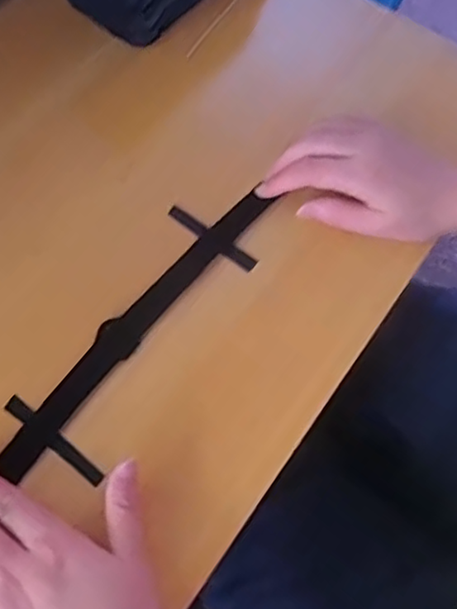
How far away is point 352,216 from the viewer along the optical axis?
1.417ft

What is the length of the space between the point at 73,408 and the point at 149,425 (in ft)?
0.156

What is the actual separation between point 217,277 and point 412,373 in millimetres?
154

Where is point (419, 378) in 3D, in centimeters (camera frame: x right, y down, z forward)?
(13.3, 5.0, 45.8)

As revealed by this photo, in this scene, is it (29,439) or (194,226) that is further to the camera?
(194,226)

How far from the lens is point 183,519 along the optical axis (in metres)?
0.364

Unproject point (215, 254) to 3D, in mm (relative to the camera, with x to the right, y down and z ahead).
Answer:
(-9, -35, 430)

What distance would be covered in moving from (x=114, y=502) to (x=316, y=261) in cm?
20.1

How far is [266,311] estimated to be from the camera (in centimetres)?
42.2

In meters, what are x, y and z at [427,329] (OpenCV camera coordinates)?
(0.142, 0.016, 0.465)

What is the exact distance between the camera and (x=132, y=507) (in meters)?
0.348

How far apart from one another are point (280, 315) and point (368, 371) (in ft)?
0.269

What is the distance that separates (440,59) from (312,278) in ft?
0.876

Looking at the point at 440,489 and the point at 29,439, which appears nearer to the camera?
the point at 29,439

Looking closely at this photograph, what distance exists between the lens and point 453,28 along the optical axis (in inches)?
50.98

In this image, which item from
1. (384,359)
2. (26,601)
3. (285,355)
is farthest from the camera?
(384,359)

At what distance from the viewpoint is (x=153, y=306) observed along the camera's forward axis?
41.2 centimetres

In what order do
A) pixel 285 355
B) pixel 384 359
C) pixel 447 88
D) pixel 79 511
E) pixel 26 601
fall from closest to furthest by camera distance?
pixel 26 601, pixel 79 511, pixel 285 355, pixel 384 359, pixel 447 88

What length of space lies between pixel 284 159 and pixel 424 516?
25.4 centimetres

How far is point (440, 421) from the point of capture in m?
0.454

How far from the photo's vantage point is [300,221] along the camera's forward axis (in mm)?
442

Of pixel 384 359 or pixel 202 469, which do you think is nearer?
pixel 202 469

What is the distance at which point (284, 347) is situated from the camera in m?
0.414
